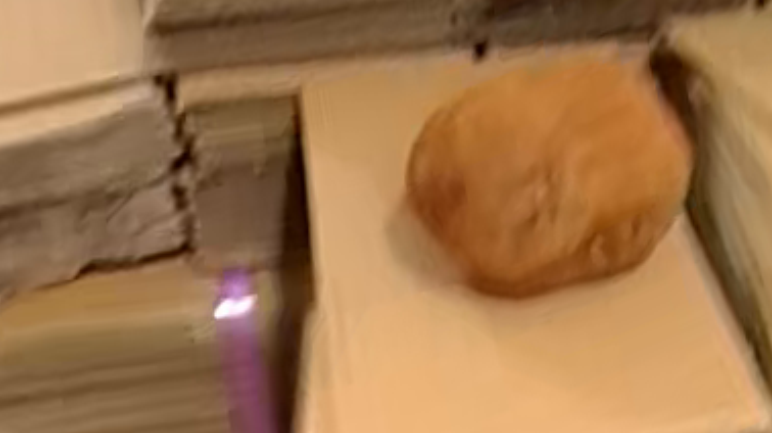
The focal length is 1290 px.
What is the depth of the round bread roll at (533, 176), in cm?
25.1
